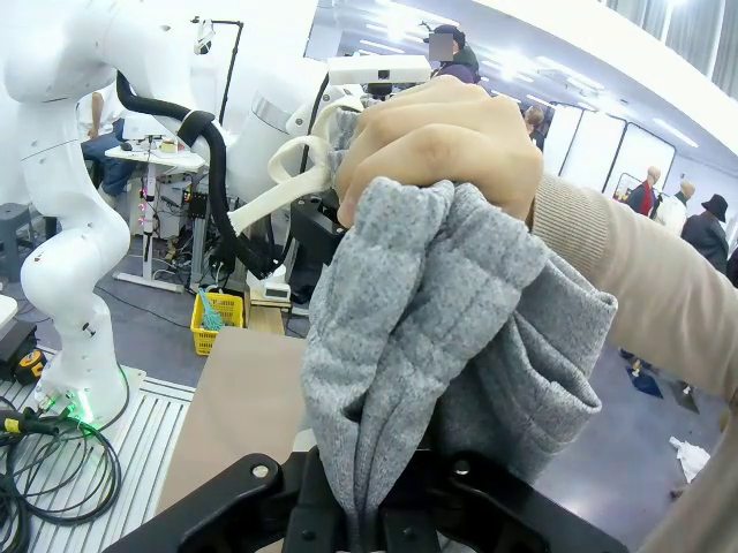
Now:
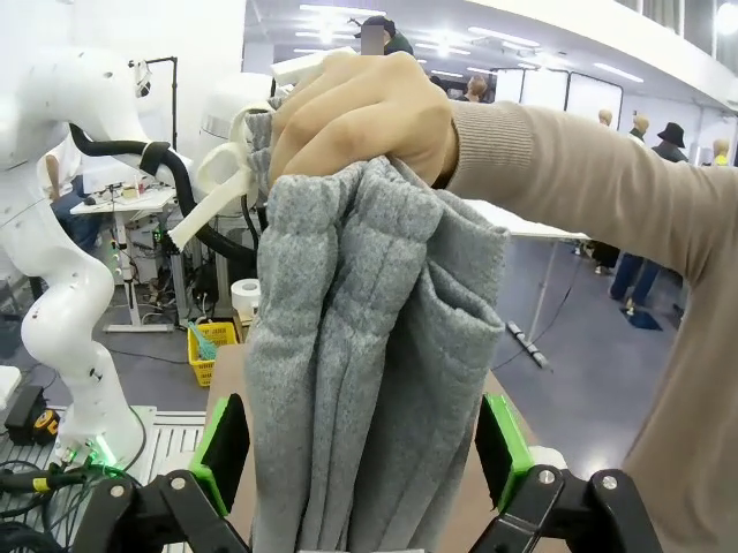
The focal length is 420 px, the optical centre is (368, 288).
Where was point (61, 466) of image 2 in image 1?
[37, 412]
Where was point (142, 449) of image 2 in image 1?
[122, 413]
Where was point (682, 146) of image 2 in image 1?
[722, 220]
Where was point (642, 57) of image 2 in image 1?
[702, 122]
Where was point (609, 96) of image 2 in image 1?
[661, 153]
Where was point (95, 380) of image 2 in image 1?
[87, 335]
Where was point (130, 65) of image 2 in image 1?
[195, 20]
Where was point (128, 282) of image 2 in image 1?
[147, 235]
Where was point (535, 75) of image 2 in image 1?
[593, 117]
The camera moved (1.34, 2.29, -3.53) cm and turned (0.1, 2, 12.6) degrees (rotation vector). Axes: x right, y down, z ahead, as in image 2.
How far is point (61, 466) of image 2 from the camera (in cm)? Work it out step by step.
Same point in image 1: (37, 412)
Lens distortion: too large to triangulate
Depth by eye ≈ 60.0 cm
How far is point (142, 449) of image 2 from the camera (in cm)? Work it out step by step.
Same point in image 1: (122, 413)
Lens distortion: too large to triangulate
Depth by eye ≈ 75.6 cm
